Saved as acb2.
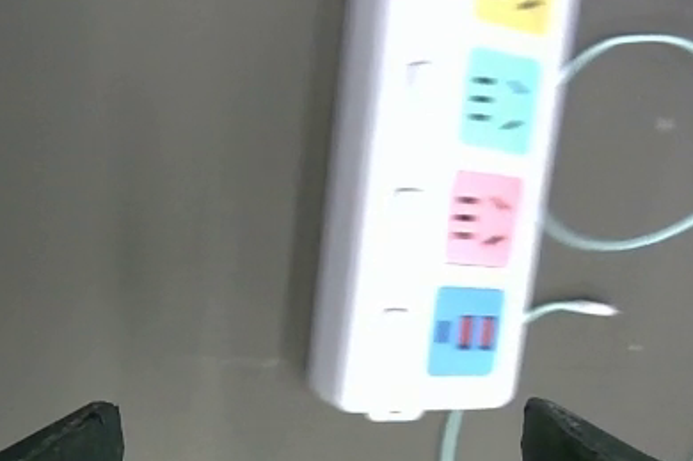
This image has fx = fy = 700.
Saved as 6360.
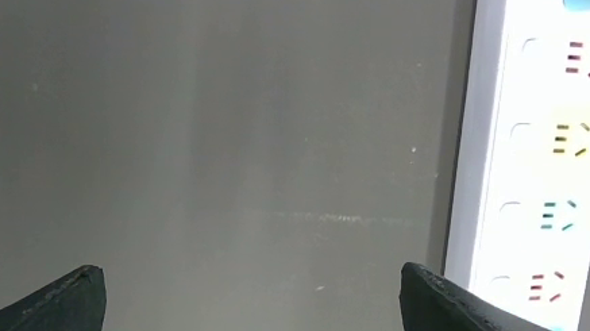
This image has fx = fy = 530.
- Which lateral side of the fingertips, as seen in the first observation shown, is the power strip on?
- Right
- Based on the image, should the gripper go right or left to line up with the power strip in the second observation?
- Right
